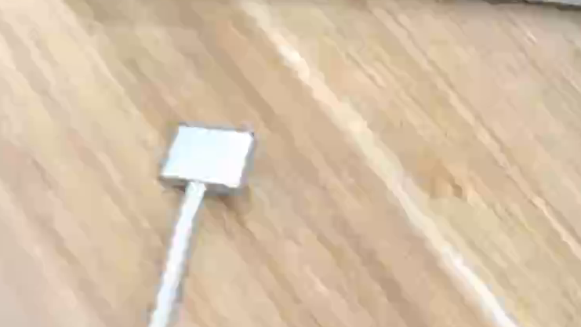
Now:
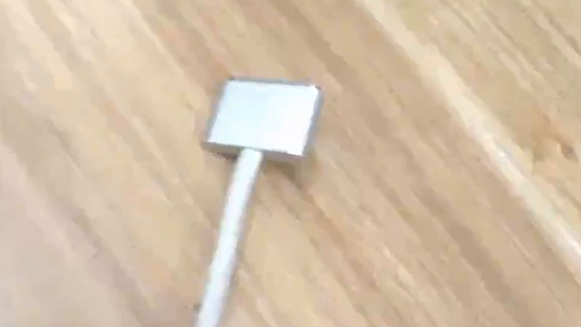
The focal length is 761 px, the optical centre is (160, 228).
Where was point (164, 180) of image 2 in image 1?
[125, 207]
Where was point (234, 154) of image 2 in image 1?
[182, 186]
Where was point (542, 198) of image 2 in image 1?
[435, 229]
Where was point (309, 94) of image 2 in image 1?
[245, 138]
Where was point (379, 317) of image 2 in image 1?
[299, 322]
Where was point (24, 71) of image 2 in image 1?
[11, 113]
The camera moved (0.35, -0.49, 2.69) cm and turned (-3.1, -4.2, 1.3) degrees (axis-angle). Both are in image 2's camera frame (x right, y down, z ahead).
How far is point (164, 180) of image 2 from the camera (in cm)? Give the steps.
Match in image 1: (125, 207)
Lens distortion: small
Corrected for the turn = (125, 207) rotated by (3.1, 4.2, -1.3) degrees = (180, 166)
Disparity in x = 180 - 164 = 16 px
Pixels from centre = 180 - 160 = 20 px
Depth = (focal length · move right - pixels from centre · move ahead) / disparity = (761 · 0.35 - 20 · 2.69) / 16 = (266.35 - 53.8) / 16 = 212.55 / 16 = 13.3 cm
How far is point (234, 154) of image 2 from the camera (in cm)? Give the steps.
Match in image 1: (182, 186)
Lens distortion: small
Corrected for the turn = (182, 186) rotated by (3.1, 4.2, -1.3) degrees = (237, 143)
Disparity in y = 143 - 154 = -11 px
Pixels from centre = 143 - 228 = -85 px
Depth = (focal length · move down - pixels from centre · move ahead) / disparity = (761 · (-0.49) - (-85) · 2.69) / (-11) = (-372.89 - (-228.65)) / (-11) = -144.24 / (-11) = 13.1 cm
